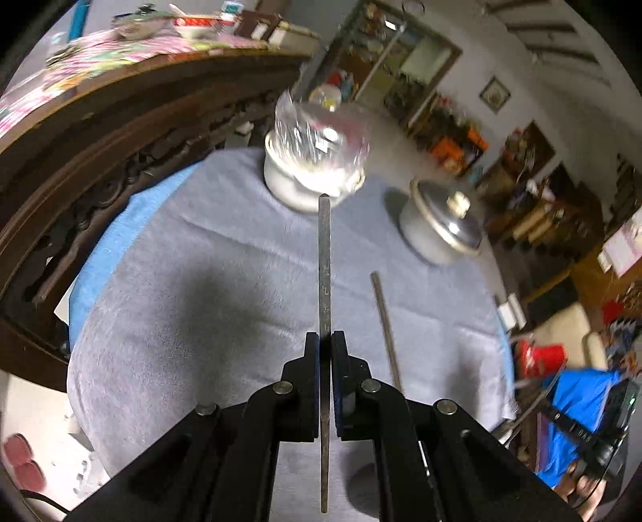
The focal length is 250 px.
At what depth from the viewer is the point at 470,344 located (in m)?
0.46

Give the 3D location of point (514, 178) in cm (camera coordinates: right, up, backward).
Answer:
(380.7, 192.5, -347.9)

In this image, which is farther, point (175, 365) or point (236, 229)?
point (236, 229)

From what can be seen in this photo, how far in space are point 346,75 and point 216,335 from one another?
4.21 meters

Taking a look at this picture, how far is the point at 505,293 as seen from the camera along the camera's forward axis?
2.10 metres

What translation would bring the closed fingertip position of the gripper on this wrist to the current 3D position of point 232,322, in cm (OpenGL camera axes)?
(-10.8, -2.2, -15.2)

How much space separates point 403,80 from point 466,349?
4958 mm

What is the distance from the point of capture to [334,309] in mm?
357

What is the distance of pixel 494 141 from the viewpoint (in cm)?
329.6

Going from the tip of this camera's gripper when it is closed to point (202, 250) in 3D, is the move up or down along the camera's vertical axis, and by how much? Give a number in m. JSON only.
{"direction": "up", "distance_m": 0.070}

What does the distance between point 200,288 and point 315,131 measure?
10.98 inches

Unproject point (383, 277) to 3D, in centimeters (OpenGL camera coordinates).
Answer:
(11.3, -0.4, -43.9)

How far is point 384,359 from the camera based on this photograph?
34.8 cm

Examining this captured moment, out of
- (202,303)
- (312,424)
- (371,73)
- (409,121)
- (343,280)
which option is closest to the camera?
(312,424)

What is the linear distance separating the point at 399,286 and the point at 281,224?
239 mm

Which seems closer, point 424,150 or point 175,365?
point 175,365

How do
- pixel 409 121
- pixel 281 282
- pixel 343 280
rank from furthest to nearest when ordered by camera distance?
pixel 409 121, pixel 343 280, pixel 281 282

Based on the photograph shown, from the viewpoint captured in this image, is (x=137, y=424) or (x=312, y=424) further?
(x=137, y=424)

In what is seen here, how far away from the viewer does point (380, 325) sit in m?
0.38

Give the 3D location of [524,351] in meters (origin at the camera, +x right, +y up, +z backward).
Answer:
(1.499, -0.560, -1.300)

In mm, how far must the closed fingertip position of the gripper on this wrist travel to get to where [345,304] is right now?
243

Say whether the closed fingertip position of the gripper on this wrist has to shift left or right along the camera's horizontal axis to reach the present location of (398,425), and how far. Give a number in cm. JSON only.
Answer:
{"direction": "right", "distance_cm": 2.3}

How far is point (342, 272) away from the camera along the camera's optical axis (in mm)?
401

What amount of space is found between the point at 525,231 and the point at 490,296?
291.7 centimetres

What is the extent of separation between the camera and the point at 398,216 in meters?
0.58

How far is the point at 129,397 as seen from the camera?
0.588 ft

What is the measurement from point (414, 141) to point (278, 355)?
4.38 meters
